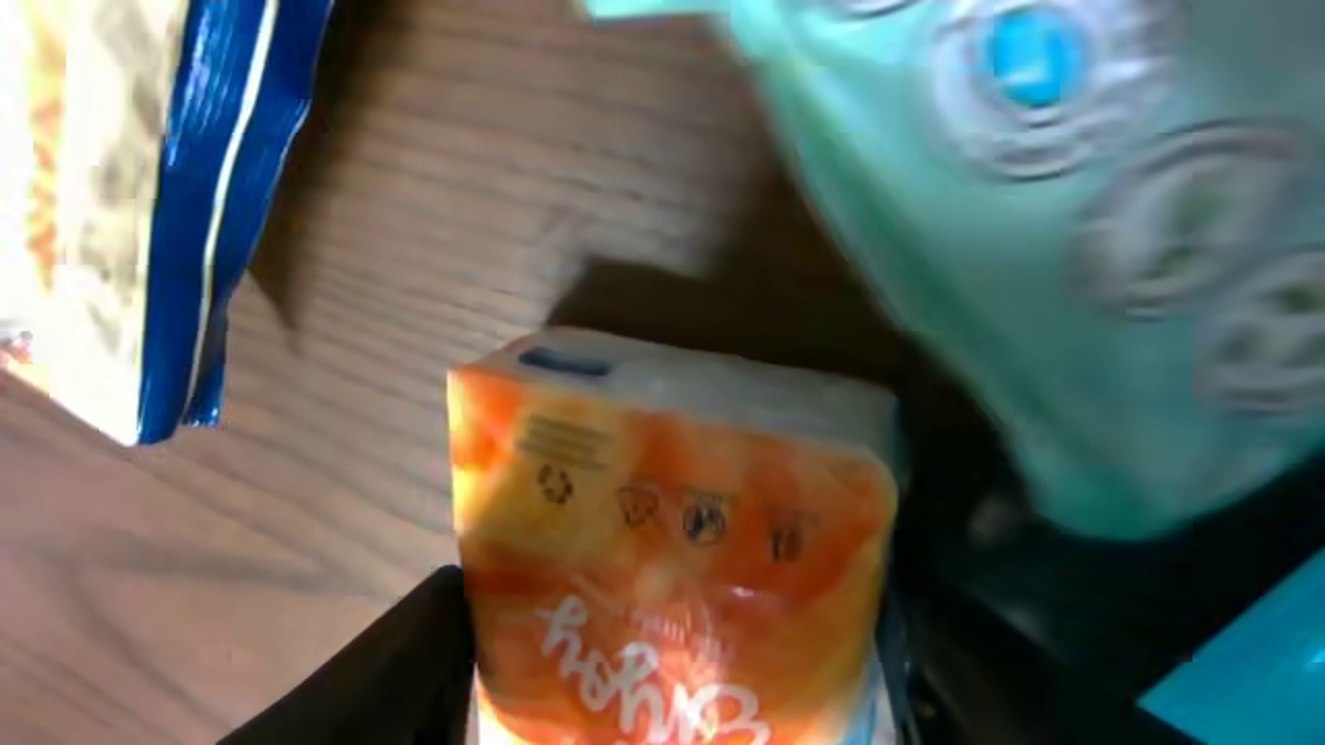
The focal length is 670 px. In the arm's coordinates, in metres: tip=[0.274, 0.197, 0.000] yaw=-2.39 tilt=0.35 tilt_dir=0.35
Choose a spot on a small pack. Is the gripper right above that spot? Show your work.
Small pack: at (673, 559)
Where the gripper would land: (655, 616)
Error right in the picture ≈ 0.007 m
Error up in the picture ≈ 0.019 m
Picture right, in the arm's axes = (cos(yaw), sin(yaw)) = (cos(-2.39), sin(-2.39)) = (-0.731, -0.683)
Picture up, in the arm's axes = (-sin(yaw), cos(yaw)) = (0.683, -0.731)
Move = error right × picture right + error up × picture up = 0.007 × (-0.731, -0.683) + 0.019 × (0.683, -0.731) = (0.008, -0.019) m
Goal = tip + move = (0.274, 0.197) + (0.008, -0.019) = (0.282, 0.178) m
Distance to move = √(0.008² + (-0.019)²) = 0.021 m
Lined up (within 0.02 m)? 0.021 ≥ 0.02, so no
